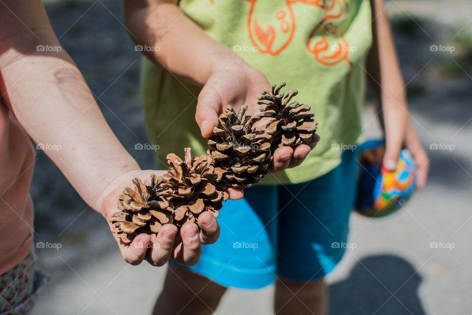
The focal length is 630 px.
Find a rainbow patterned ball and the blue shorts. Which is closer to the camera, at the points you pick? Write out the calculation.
Rainbow patterned ball: pixel (383, 181), depth ~ 86.4 cm
Blue shorts: pixel (283, 231), depth ~ 75.9 cm
Compare the depths: 75.9 < 86.4
Answer: blue shorts
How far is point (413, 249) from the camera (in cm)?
108.0
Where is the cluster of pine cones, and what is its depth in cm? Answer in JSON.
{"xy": [216, 168], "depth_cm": 59.9}
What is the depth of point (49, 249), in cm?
106.6
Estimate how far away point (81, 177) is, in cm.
59.0
